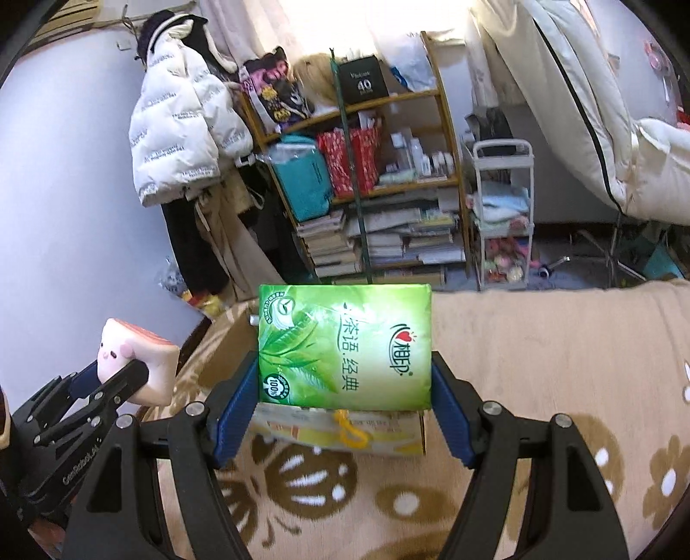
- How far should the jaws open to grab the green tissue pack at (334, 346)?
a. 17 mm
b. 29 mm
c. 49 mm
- c
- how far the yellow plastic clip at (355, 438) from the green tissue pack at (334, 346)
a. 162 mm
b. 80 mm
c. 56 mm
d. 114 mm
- a
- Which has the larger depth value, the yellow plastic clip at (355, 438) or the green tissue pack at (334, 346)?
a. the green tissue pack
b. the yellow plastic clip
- b
